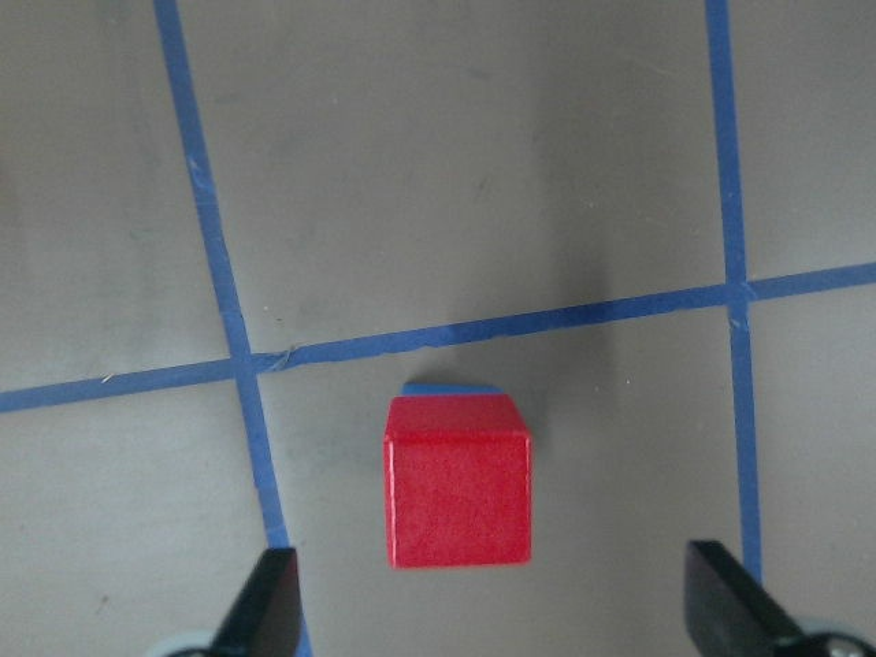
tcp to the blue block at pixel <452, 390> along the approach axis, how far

13.9 centimetres.

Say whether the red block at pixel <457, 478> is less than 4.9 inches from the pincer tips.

Yes.

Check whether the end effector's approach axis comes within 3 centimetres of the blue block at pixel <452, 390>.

Yes.

